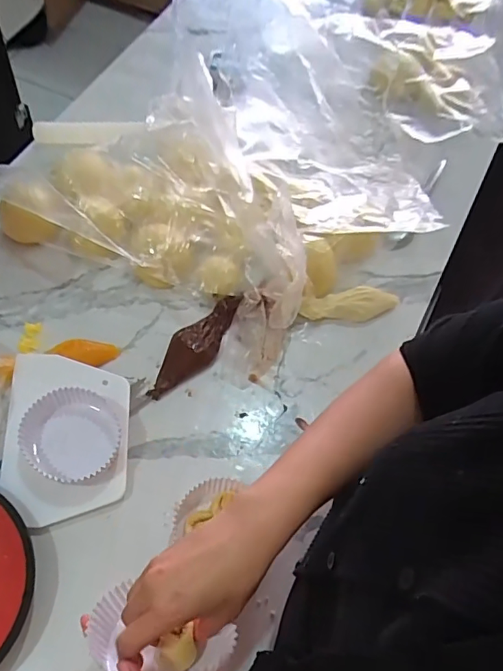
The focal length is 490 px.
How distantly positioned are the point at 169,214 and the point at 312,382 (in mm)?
257

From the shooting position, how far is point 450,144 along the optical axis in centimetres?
75.9

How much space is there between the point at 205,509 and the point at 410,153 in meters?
0.61

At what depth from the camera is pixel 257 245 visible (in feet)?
1.99

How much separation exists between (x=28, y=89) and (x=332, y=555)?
247.1cm

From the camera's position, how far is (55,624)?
0.38 m

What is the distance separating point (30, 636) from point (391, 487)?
34.9cm

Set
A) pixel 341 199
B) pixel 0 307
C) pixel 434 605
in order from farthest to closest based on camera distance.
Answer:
1. pixel 341 199
2. pixel 0 307
3. pixel 434 605

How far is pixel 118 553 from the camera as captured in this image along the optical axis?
1.443 ft

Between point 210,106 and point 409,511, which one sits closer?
point 409,511

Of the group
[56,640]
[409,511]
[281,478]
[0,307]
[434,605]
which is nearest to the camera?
[434,605]

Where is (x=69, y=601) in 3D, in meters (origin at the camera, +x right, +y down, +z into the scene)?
(-0.172, 0.251, 0.402)

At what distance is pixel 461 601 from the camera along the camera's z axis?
0.615 ft

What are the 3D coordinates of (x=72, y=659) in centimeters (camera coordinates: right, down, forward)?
(-16.0, 28.8, 36.8)

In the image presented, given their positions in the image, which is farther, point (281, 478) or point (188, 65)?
point (188, 65)

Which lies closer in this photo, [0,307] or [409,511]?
[409,511]

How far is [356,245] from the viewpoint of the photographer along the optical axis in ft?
2.14

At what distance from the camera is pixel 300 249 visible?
0.56 metres

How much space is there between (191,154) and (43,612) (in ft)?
1.63

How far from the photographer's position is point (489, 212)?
1.22m

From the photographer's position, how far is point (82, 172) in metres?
0.64

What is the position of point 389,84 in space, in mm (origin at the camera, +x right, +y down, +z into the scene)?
(190, -340, 852)

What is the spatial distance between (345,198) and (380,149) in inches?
7.63
